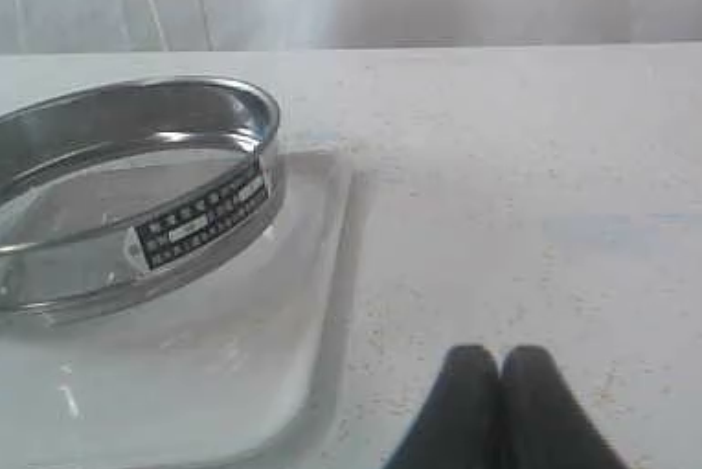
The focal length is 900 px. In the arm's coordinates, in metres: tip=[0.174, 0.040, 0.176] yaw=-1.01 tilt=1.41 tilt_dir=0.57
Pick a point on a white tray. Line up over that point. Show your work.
White tray: pixel (173, 381)
Going straight down, the gripper lands: below the picture
Error right in the picture ~ -0.150 m
Error up in the picture ~ 0.226 m
Picture right, in the arm's axes = (cos(yaw), sin(yaw)) = (cos(-1.01), sin(-1.01)) = (0.532, -0.847)
Picture up, in the arm's axes = (-sin(yaw), cos(yaw)) = (0.847, 0.532)
Move = error right * picture right + error up * picture up = -0.150 * (0.532, -0.847) + 0.226 * (0.847, 0.532) = (0.112, 0.247) m
New position = tip + move = (0.174, 0.040) + (0.112, 0.247) = (0.286, 0.287) m
Length of the move = sqrt(0.112**2 + 0.247**2) = 0.271 m
Lined up already (within 0.02 m)? 0.271 >= 0.02, so no
